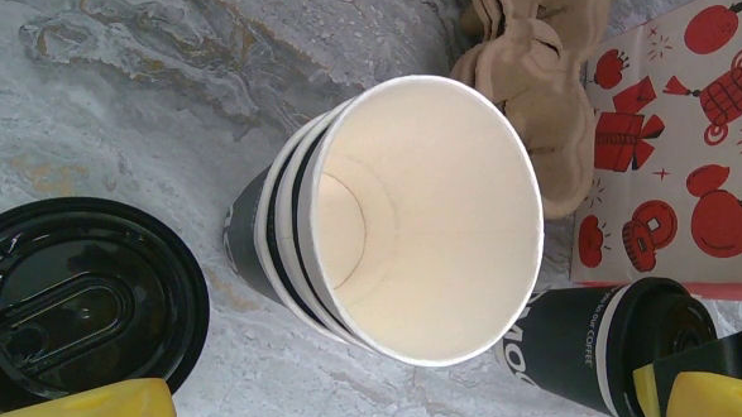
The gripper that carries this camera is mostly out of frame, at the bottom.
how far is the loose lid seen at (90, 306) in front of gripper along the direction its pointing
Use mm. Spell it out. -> Ninety millimetres
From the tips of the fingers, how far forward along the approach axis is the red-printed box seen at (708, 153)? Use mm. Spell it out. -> Two hundred forty millimetres
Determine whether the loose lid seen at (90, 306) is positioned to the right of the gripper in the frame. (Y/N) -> N
